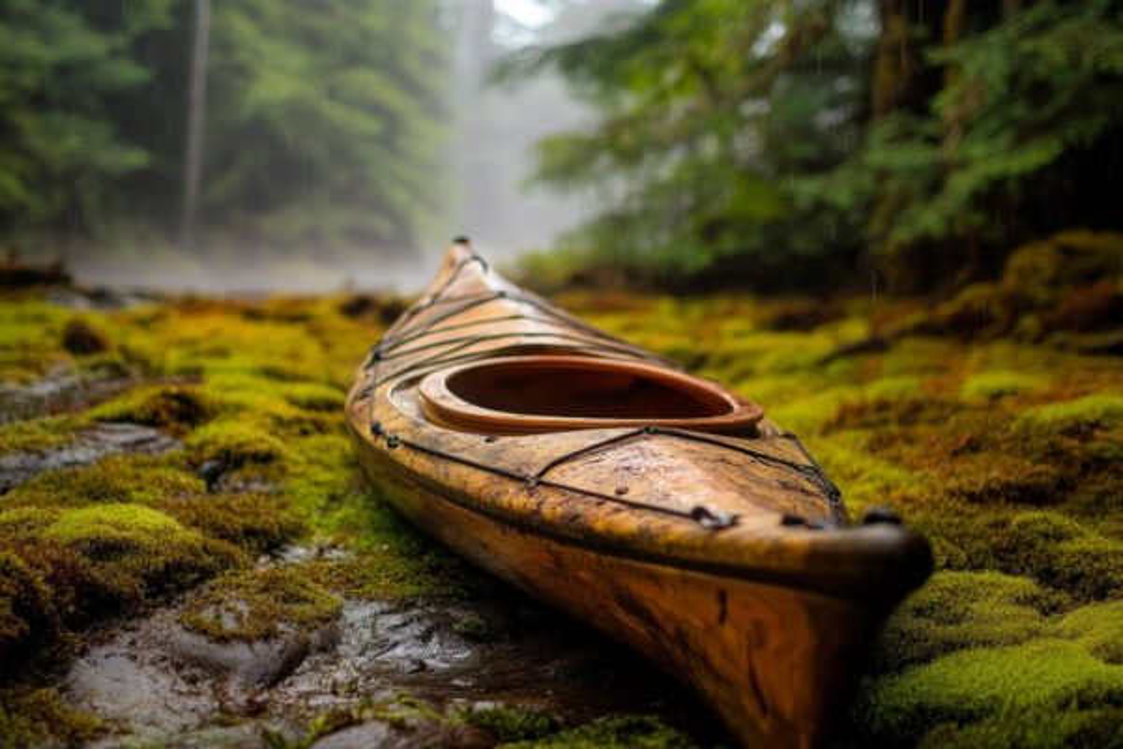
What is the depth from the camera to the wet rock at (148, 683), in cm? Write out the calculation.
Edge pixels: (82, 656), (196, 725)
Real size parallel to the image plane ≈ 33.4 cm
Apparent size = √((196 − 82)² + (725 − 656)²) = 133 px
Focal length ≈ 710 px
Distance = focal length × real size / apparent size = 710 × 33.4 / 133 = 178.3 cm
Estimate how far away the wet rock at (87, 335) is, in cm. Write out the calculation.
Edge pixels: (61, 342), (107, 342)
Real size parallel to the image plane ≈ 36.8 cm
Apparent size = 107 − 61 = 46 px
Distance = focal length × real size / apparent size = 710 × 36.8 / 46 = 568.0 cm
